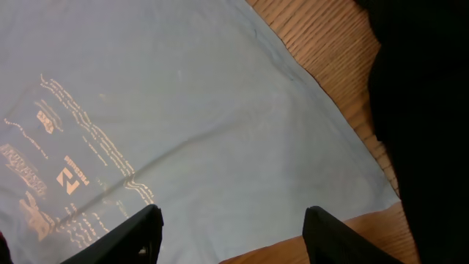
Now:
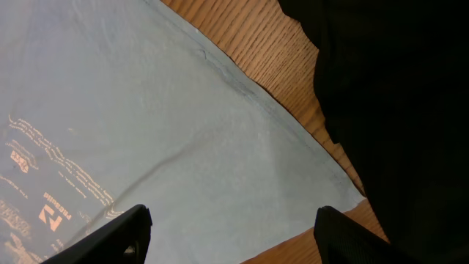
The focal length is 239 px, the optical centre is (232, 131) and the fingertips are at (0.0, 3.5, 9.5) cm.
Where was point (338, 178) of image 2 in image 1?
[375, 177]
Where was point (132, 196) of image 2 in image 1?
[154, 170]
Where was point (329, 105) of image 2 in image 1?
[379, 101]
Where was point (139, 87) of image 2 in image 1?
[181, 61]
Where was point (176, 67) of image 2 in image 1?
[223, 43]
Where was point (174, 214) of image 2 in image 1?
[194, 193]
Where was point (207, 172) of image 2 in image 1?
[236, 155]
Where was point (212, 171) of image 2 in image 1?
[241, 155]
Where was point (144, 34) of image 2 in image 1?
[195, 7]
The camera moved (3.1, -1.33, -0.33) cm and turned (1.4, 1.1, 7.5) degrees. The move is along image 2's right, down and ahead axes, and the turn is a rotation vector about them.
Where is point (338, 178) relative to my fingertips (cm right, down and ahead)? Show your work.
In image 1: (375, 177)
Lens distortion: small
With the camera's turn undone = (375, 177) rotated by (-1.4, -1.1, -7.5) degrees = (375, 164)
Parallax in x = 375 - 338 = 37 px
Pixels from centre = 375 - 232 = 143 px
Depth = (focal length * move right - pixels from centre * move ahead) / parallax = (239 * 3.1 - 143 * (-0.33)) / 37 = (740.9 - (-47.19)) / 37 = 788.09 / 37 = 21.3 cm
Right of the camera ≈ 9.6 cm
Down from the camera ≈ 4.3 cm
Offset = (right, down, depth) - fingertips = (9.6, 4.3, 21.3) - (0.0, 3.5, 9.5) = (9.6, 0.8, 11.8) cm
Between the fingers? no
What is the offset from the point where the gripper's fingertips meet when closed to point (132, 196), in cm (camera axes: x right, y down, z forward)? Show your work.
In image 1: (154, 170)
Lens distortion: small
With the camera's turn undone = (154, 170) rotated by (-1.4, -1.1, -7.5) degrees = (155, 187)
Parallax in x = 155 - 132 = 23 px
Pixels from centre = 155 - 232 = -77 px
Depth = (focal length * move right - pixels from centre * move ahead) / parallax = (239 * 3.1 - (-77) * (-0.33)) / 23 = (740.9 - 25.41) / 23 = 715.49 / 23 = 31.1 cm
Right of the camera = (x - centre x) * depth / focal length = (132 - 232) * 31.1 / 239 = -13.0 cm
Down from the camera = (y - centre y) * depth / focal length = (196 - 131) * 31.1 / 239 = 8.5 cm
Offset = (right, down, depth) - fingertips = (-13.0, 8.5, 31.1) - (0.0, 3.5, 9.5) = (-13.0, 5.0, 21.6) cm
Between the fingers? no
